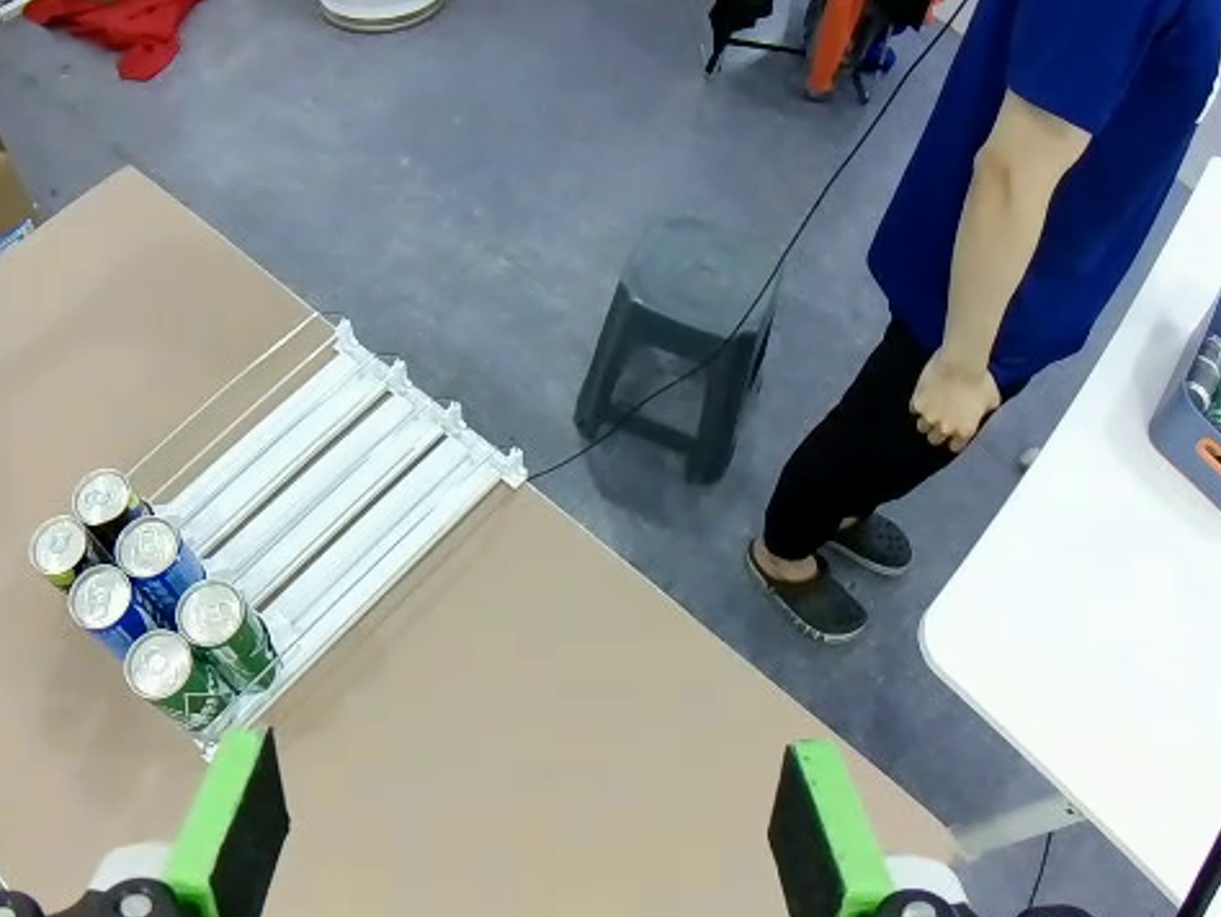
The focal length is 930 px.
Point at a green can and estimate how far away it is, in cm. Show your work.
Location: (225, 632)
Edges: (205, 658), (257, 612)
Size in the image = sqrt((257 - 205)^2 + (658 - 612)^2) = 69 px
Actual size ≈ 5.2 cm
Depth = focal length * actual size / size in the image = 930 * 5.2 / 69 = 70.1 cm
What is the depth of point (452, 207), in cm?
219.8
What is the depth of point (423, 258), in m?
2.127
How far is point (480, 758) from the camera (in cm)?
73.6
